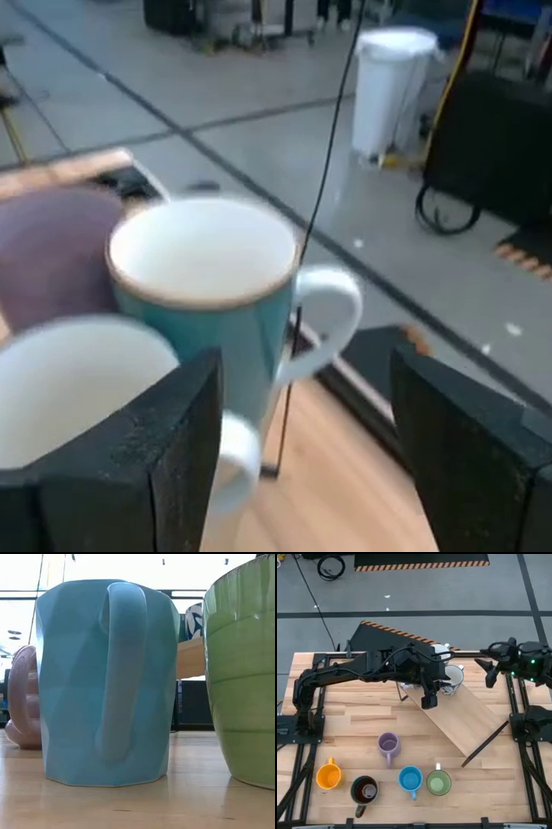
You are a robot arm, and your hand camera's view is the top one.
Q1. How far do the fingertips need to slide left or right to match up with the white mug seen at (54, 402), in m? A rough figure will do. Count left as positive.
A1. 0.09

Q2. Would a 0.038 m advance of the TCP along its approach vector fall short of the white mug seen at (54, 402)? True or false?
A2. true

